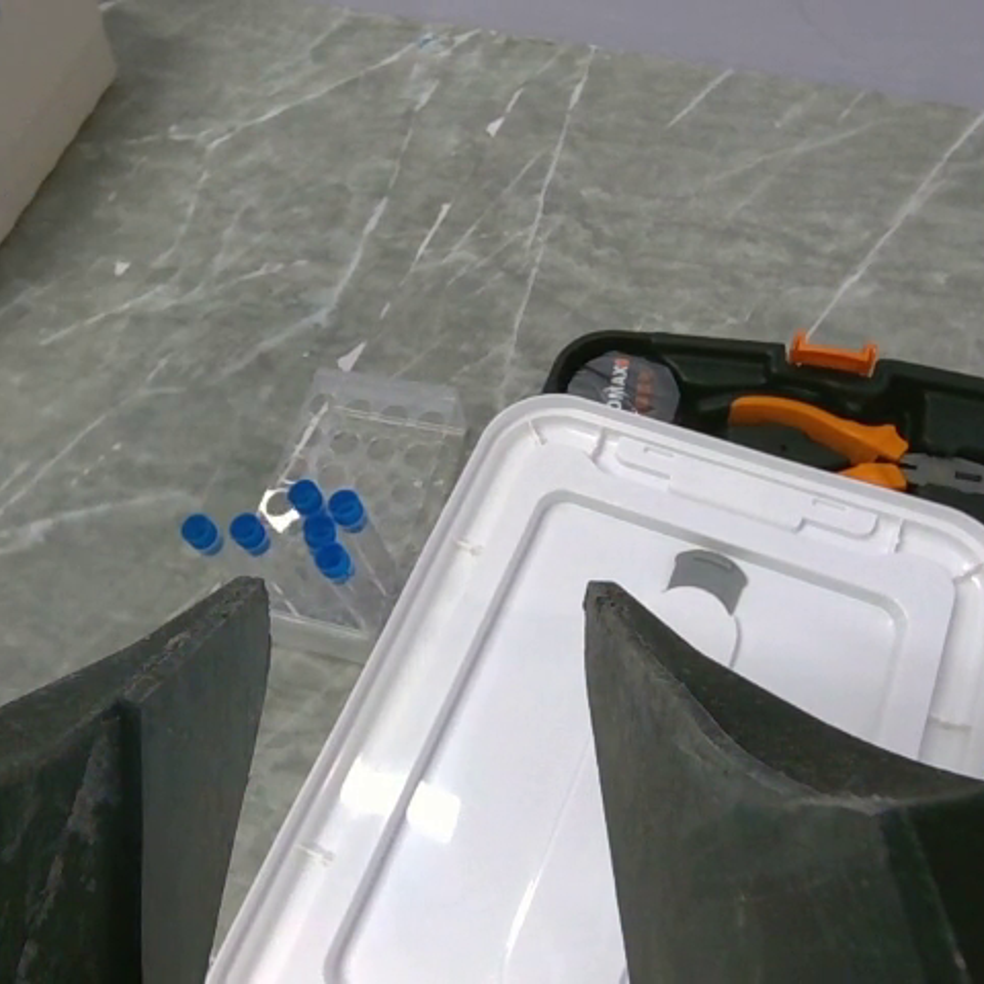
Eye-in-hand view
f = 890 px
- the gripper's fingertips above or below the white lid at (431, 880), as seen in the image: Above.
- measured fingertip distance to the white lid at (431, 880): 21 centimeters.
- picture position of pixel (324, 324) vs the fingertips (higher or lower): Higher.
